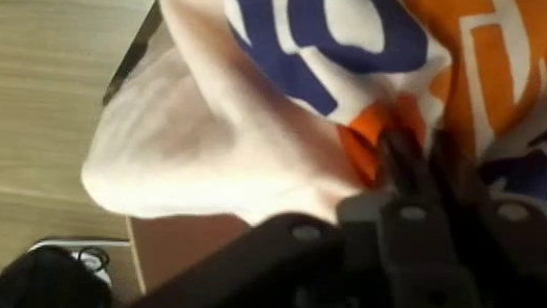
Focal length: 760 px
Q1. Work out how much farther the point at (87, 79) lies from the camera than the point at (254, 29) does. (Unit: millimetres)
A1. Around 462 mm

Q2. what is distance between the point at (488, 100) and the point at (473, 101)
(Unit: millimetres)
A2. Around 3 mm

Q3. dist the point at (379, 55) to the point at (254, 29) in millimetres?
A3. Around 29 mm

Q4. Straight-line distance, the point at (87, 79) to the point at (404, 54) in millimetres?
A4. Around 506 mm

Q5. If I'm looking through this camera, how far away is the point at (280, 44) in millimetres?
A5. Around 166 mm

Q6. Please tell me the depth of the point at (404, 54) as seen from the camera. (Unit: millimetres)
A6. Around 158 mm

